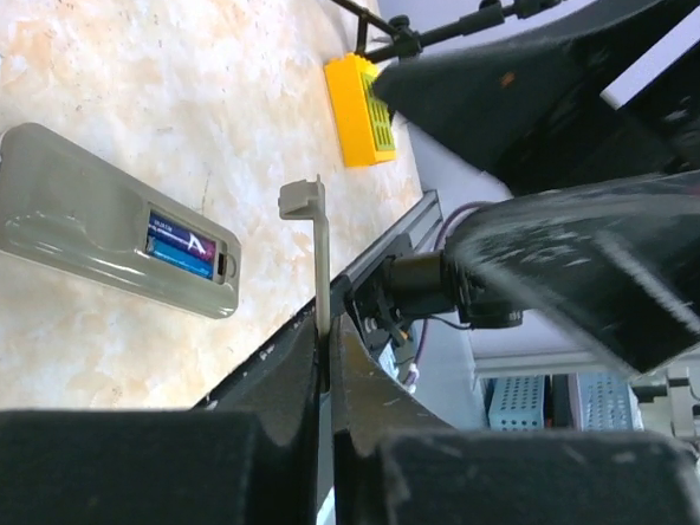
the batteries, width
My estimate is 1.9 cm.
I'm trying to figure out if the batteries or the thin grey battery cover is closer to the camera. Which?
It's the thin grey battery cover.
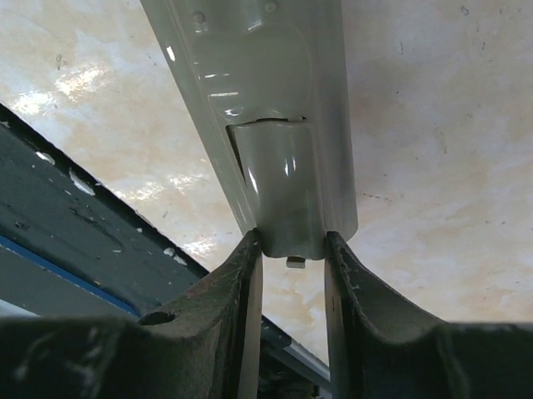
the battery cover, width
My estimate is 2.3 cm.
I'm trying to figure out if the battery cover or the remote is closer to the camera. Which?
It's the remote.
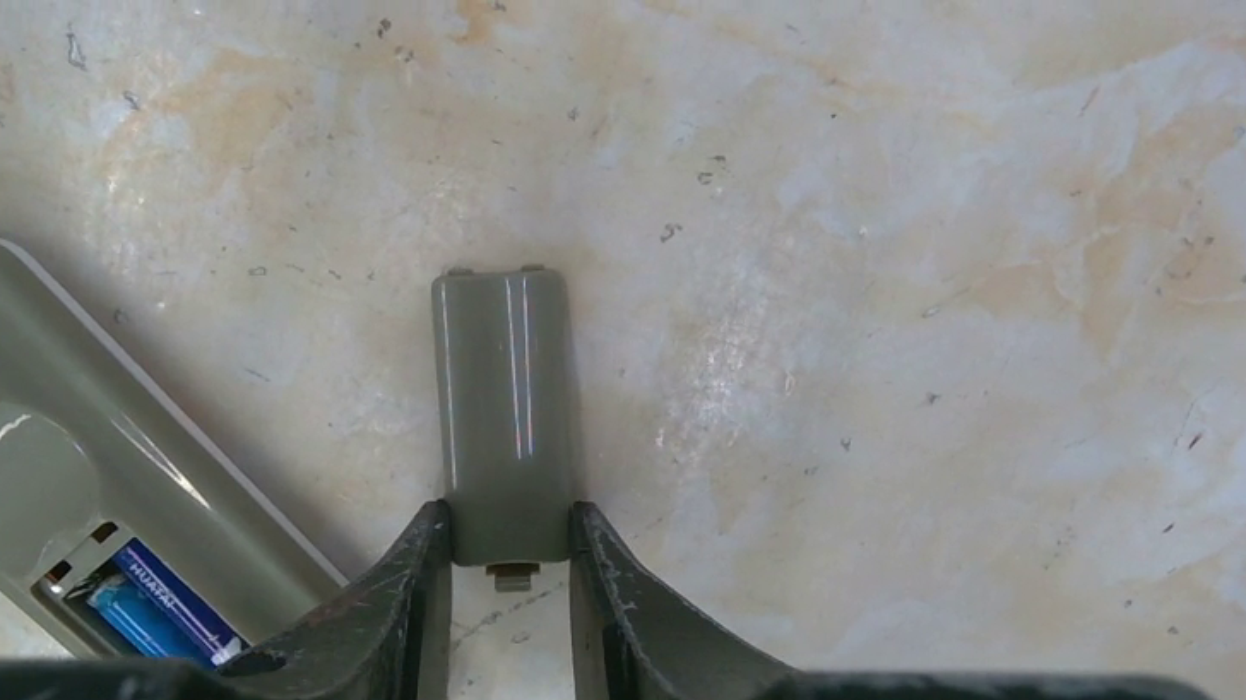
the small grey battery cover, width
My estimate is 2.4 cm.
